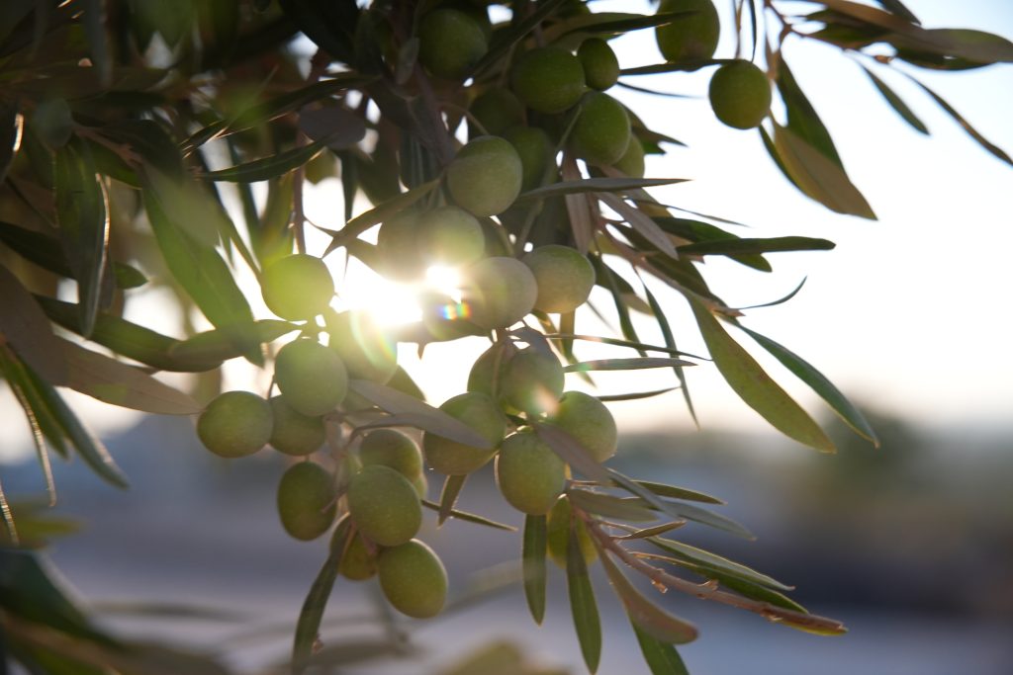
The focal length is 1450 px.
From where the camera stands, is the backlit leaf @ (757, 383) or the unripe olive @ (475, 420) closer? The unripe olive.
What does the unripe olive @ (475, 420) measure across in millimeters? 17 mm.
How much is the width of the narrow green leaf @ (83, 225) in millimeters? 12 mm.
